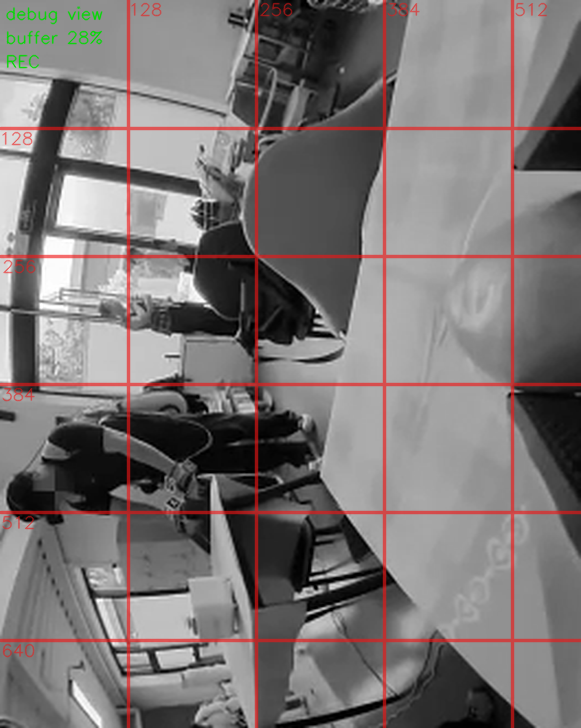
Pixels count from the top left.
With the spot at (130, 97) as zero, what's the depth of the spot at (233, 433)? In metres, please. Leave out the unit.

-0.88

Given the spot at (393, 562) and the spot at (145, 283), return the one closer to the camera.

spot at (393, 562)

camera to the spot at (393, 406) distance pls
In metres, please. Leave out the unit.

0.24

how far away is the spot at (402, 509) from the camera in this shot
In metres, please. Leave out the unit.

0.23

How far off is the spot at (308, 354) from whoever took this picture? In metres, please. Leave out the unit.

2.46

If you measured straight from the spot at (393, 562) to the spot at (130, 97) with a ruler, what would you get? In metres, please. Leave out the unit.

4.60

